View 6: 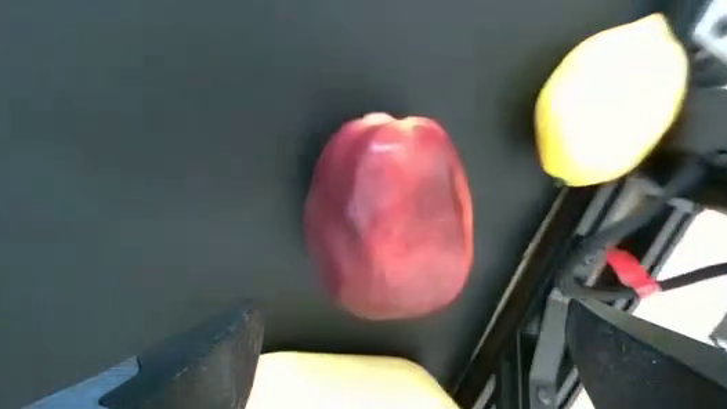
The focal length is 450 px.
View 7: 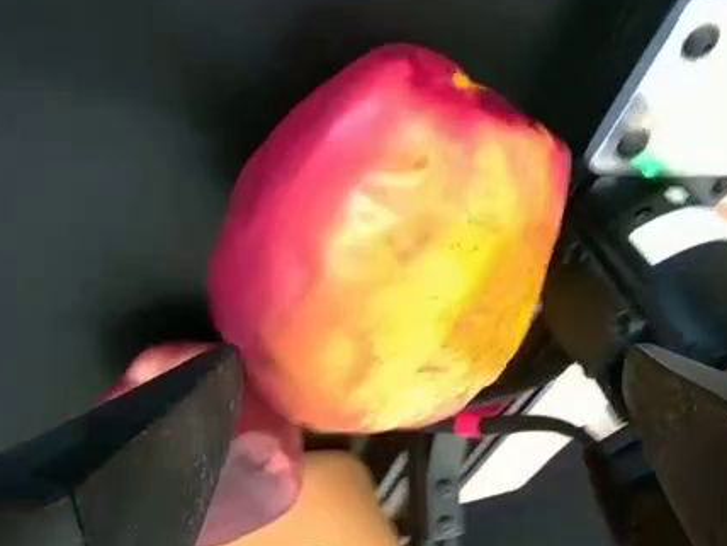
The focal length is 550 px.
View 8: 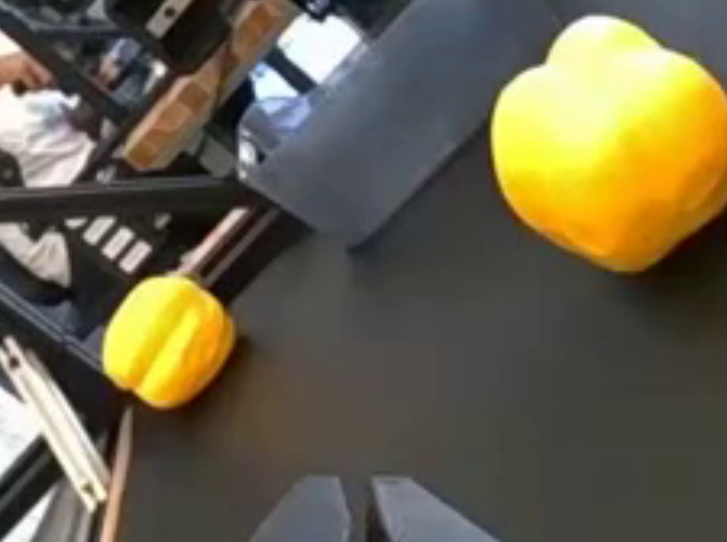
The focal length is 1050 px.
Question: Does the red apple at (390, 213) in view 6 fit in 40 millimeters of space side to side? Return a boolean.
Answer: False

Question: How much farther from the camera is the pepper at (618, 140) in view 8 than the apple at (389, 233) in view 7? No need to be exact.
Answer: 230 millimeters

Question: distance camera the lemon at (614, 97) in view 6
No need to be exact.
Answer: 176 millimeters

